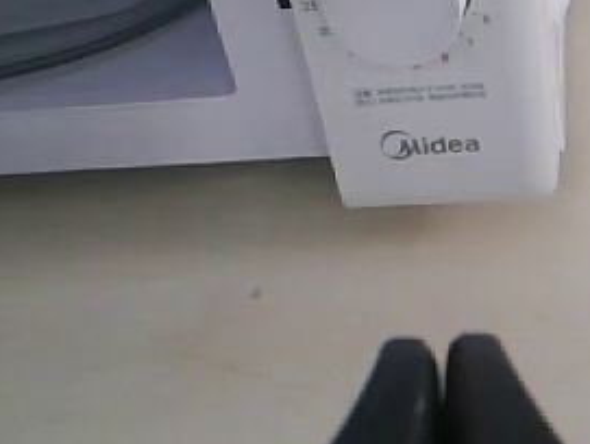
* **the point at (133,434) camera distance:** 37.9 cm
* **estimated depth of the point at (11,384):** 41.4 cm
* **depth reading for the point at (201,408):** 38.0 cm
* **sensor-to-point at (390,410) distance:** 9.8 cm
